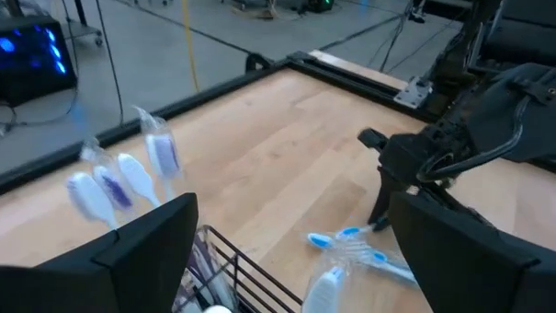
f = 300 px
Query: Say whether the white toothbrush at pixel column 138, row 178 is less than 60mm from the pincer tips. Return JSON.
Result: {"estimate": false}
